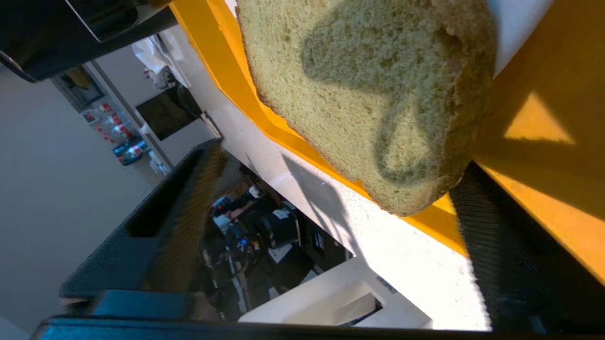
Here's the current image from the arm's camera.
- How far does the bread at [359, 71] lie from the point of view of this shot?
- Around 9.9 cm
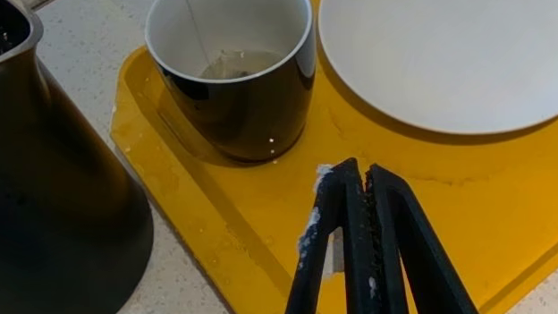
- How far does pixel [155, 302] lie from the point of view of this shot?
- Around 33.2 cm
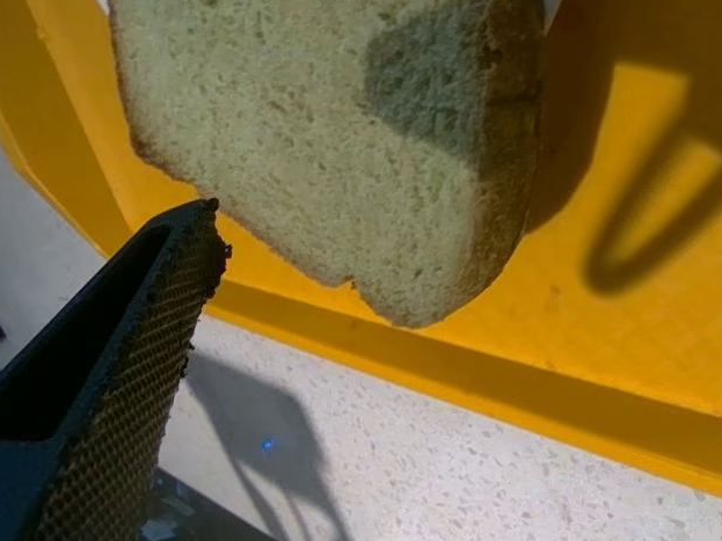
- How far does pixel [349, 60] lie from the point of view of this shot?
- Around 14.5 cm
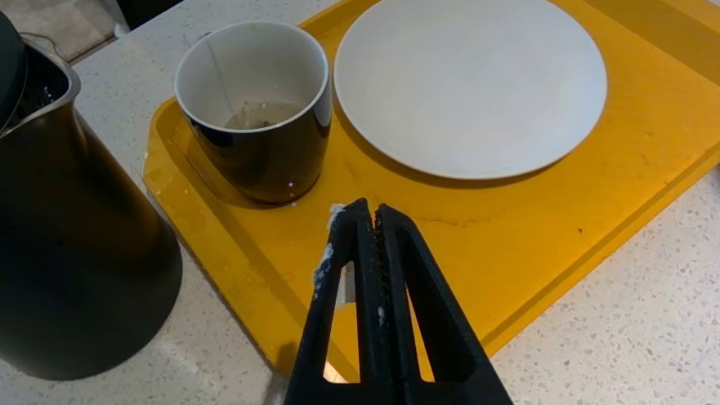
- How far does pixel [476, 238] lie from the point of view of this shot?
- Around 36.3 cm
